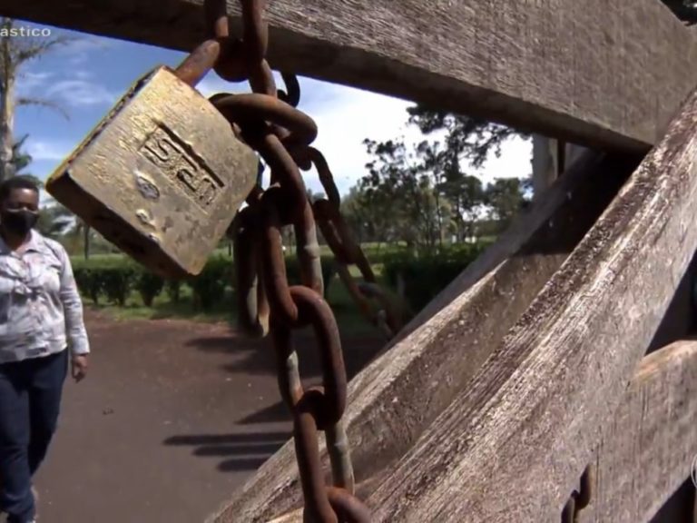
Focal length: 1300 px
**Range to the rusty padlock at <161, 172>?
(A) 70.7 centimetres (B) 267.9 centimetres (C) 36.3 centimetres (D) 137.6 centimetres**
(C)

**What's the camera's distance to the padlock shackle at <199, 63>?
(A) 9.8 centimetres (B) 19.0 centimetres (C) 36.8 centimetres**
(C)

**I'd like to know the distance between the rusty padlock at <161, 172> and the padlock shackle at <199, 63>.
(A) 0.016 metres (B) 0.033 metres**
(B)

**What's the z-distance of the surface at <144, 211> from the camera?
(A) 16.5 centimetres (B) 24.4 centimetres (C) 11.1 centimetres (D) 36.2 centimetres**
(D)

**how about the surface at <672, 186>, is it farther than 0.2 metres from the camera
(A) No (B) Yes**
(B)

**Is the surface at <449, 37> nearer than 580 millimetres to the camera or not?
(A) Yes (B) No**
(A)

